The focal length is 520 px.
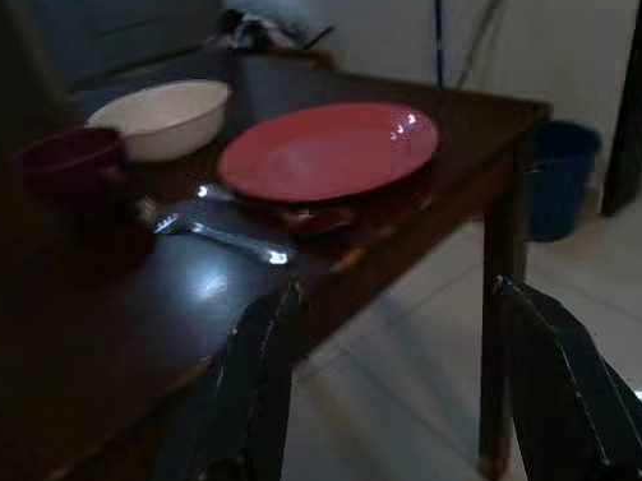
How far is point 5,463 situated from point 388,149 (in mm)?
382

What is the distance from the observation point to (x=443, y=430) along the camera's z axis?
3.318ft

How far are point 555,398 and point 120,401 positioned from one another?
0.265 m

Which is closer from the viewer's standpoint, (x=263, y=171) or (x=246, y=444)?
(x=246, y=444)

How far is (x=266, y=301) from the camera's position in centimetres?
9.7

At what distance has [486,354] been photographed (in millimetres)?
743

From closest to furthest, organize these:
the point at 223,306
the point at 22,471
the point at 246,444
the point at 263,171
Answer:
1. the point at 246,444
2. the point at 22,471
3. the point at 223,306
4. the point at 263,171

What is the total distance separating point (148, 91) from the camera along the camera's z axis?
66.4 centimetres

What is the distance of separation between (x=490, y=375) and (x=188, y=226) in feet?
1.726

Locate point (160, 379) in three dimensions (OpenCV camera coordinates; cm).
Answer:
(-9.0, 7.8, 29.8)

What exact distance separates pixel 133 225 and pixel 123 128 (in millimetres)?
211

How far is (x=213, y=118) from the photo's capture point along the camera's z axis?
57.0 cm

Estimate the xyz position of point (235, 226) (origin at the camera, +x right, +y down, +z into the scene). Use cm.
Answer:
(-7.0, -1.2, 42.8)

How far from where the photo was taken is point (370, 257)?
0.383 meters

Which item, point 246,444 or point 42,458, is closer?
point 246,444

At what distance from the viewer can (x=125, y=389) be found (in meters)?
0.296

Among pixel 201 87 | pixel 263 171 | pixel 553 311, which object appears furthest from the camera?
pixel 201 87

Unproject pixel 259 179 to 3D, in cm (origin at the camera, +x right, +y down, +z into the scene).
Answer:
(-5.7, -5.8, 49.0)

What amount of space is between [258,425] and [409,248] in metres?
0.355

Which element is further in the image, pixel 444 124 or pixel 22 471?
pixel 444 124

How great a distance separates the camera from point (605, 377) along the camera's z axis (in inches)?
2.87

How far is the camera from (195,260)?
39.7cm

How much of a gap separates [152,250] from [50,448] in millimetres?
179
